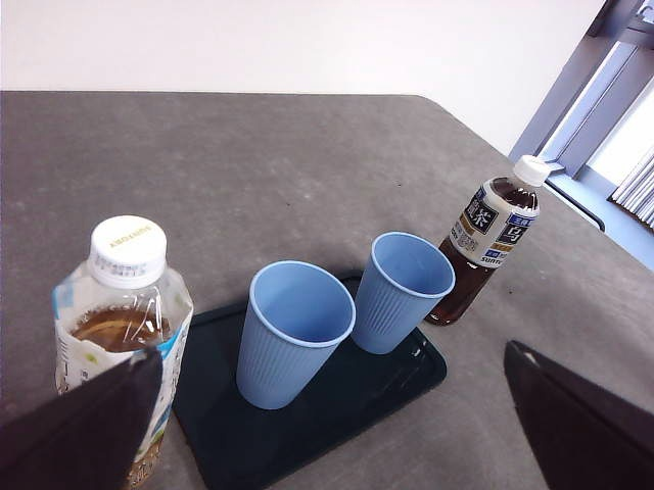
Input: If the cap seen at 128,244 is dragged toward the blue cup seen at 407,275, which side of the cap seen at 128,244 leads, right or left?
Output: Right
Input: In a re-render with exponential distance fog, which would show stronger contrast, the blue cup or the cap seen at 128,244?
Output: The cap
Input: To narrow the gap between the cap seen at 128,244 and the bottle seen at 503,209 by nudging only the bottle seen at 503,209, which side of the bottle seen at 503,209 do you touch, right or left, in the camera's view?
Output: Right
Input: Which way, left or right, should a helper shove the blue cup, as seen by the camera, so the gap between it and the gripper shrinks?
Output: Left
Input: If the blue cup were moved to exactly where the cap seen at 128,244 is, would it look bigger in the photo?
Output: Yes
